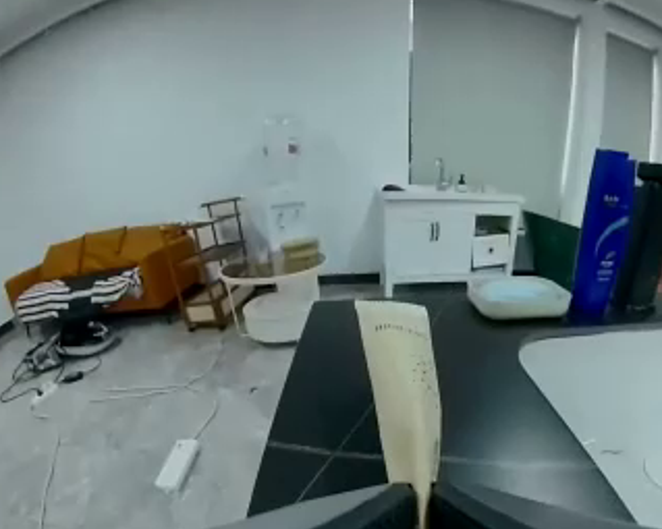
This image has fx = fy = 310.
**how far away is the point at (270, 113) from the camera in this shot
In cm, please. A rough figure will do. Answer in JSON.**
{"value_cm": 256}

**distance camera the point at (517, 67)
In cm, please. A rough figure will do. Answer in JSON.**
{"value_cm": 232}

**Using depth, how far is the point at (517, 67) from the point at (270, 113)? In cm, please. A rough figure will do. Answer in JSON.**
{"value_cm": 213}

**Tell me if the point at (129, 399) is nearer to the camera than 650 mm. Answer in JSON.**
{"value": false}

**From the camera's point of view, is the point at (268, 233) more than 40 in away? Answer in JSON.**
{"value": true}

